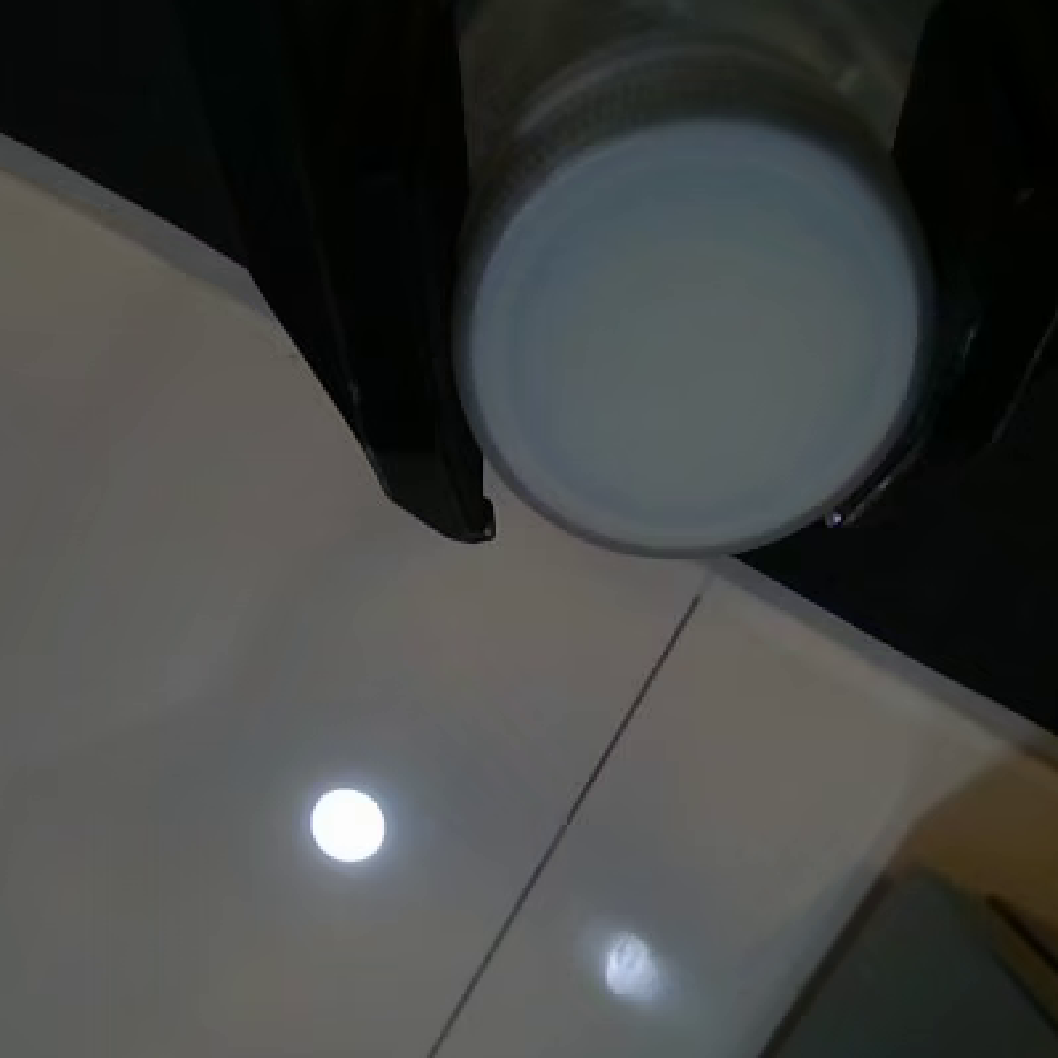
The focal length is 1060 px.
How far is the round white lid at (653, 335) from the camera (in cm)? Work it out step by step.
Actual size ≈ 3.1 cm
Opposite edges: (462, 335), (921, 335)
Size in pixels = 921 - 462 = 459 px
Distance = focal length * actual size / size in pixels = 1060 * 3.1 / 459 = 7.2 cm
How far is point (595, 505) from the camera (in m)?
0.079
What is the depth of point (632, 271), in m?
0.069
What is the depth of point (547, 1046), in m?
0.765
